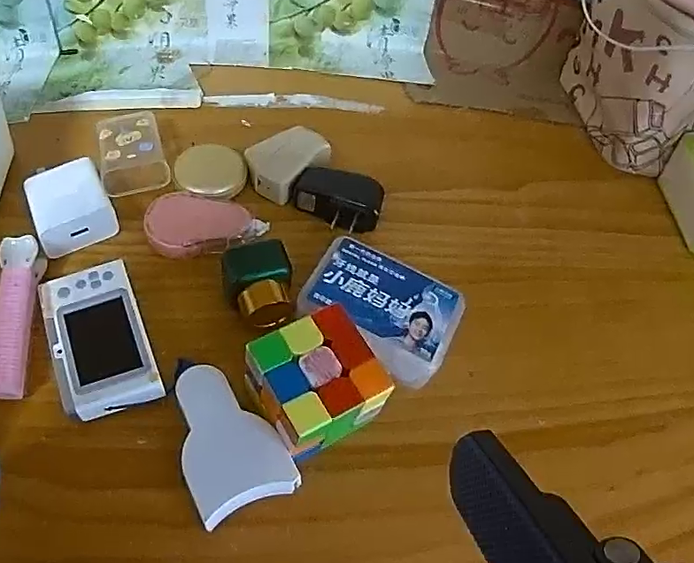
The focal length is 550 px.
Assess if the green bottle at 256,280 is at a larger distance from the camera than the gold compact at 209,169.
Nope.

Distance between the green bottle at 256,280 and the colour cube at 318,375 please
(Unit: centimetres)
roughly 7.6 cm

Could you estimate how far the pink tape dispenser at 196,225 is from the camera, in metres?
The depth is 0.345 m.

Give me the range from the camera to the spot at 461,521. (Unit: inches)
11.2 in, roughly.

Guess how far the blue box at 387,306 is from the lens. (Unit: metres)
It's about 0.313 m away.

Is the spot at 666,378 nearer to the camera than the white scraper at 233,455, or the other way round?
The white scraper at 233,455 is nearer the lens.

